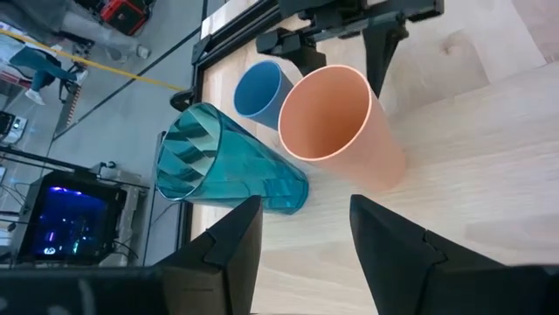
If a cloth were dragged sideways across the view toward the left, which would be the final one it met, the tall teal translucent faceted tumbler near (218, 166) or the orange cup near (333, 125)?
A: the orange cup
B: the tall teal translucent faceted tumbler
B
To slide the orange cup near (333, 125) away from the tall teal translucent faceted tumbler, which way should I push it, right or left, from the camera's view?
A: right
B: left
A
Subtracting the camera distance of the blue cup near (265, 86) from that of the orange cup near (333, 125), is the result negative or positive?
A: positive
B: negative
B
